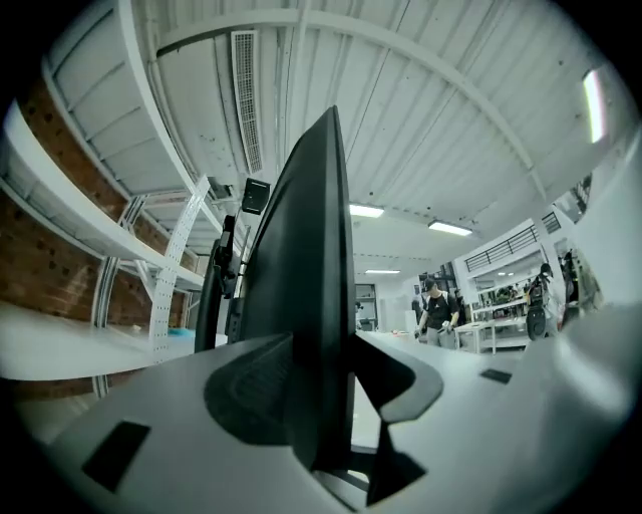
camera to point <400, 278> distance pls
5.774 m
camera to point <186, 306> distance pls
1.296 m
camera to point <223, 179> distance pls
1.348 m
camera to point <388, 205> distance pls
2.253 m
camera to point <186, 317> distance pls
1.256 m
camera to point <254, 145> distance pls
1.140 m
